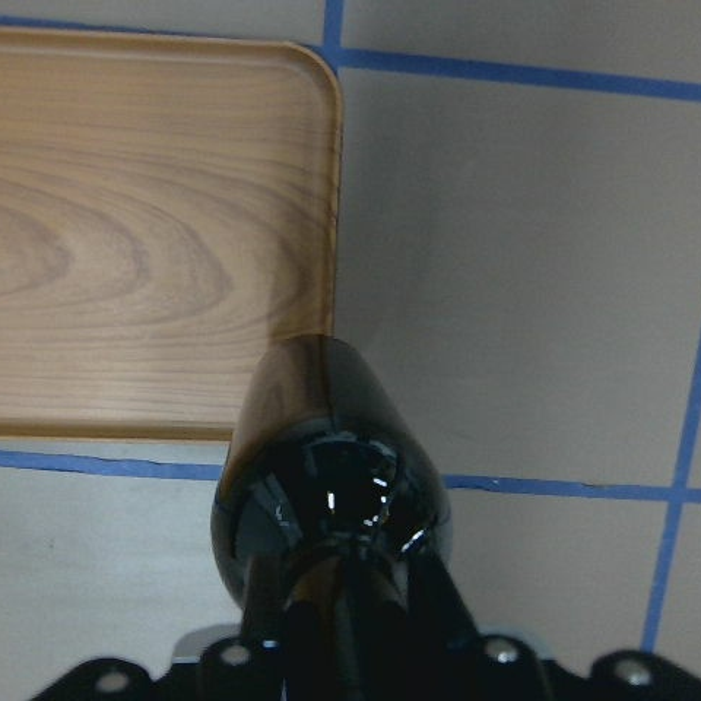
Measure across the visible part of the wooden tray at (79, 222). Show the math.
Real span ≈ 22.4 cm
Edge pixels: (73, 435), (81, 32)
Span in pixels = sqrt((81 - 73)^2 + (435 - 32)^2) = 403 px
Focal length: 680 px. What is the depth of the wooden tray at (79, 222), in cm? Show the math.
Depth = focal length * real span / span in pixels = 680 * 22.4 / 403 = 37.8 cm
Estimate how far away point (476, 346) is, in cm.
40.6
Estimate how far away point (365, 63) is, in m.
0.37
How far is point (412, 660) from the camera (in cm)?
12.5
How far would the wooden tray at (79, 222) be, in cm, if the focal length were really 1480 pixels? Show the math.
Depth = focal length * real span / span in pixels = 1480 * 22.4 / 403 = 82.3 cm
